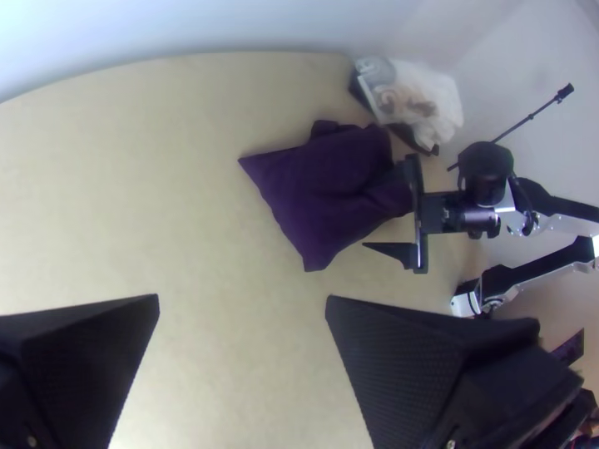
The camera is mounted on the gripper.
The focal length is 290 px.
> The surface at (x=380, y=107) or the surface at (x=239, y=407): which one is nearer the camera?
The surface at (x=239, y=407) is in front.
> Could you work out the distance between the surface at (x=380, y=107) and the surface at (x=29, y=65), in centimetres?
My estimate is 72.8 centimetres.
> Does the surface at (x=398, y=272) appear closer to the camera than the surface at (x=104, y=309) in this picture?
no
